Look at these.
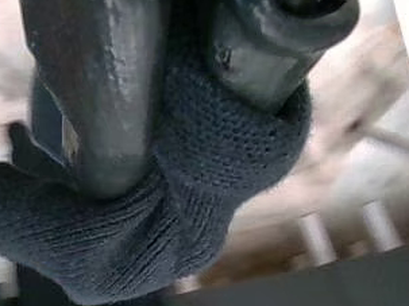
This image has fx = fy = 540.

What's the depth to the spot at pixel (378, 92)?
4.3 ft

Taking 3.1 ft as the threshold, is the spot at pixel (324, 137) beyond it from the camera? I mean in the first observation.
Yes

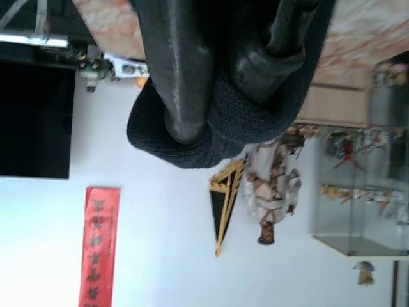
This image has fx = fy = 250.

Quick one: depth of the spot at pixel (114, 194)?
5.1 ft

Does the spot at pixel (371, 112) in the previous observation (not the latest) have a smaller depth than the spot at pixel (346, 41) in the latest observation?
No

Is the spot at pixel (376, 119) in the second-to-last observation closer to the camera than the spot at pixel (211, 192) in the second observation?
Yes

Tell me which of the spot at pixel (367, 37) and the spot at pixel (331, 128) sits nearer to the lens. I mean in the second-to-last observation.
The spot at pixel (367, 37)

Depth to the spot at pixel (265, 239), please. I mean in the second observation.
5.1 ft

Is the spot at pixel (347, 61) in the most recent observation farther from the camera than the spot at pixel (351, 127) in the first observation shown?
No

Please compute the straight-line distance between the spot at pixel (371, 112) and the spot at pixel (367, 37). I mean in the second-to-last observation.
0.8 ft

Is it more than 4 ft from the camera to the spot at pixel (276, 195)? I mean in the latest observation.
Yes

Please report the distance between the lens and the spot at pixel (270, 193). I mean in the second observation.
4.8 ft

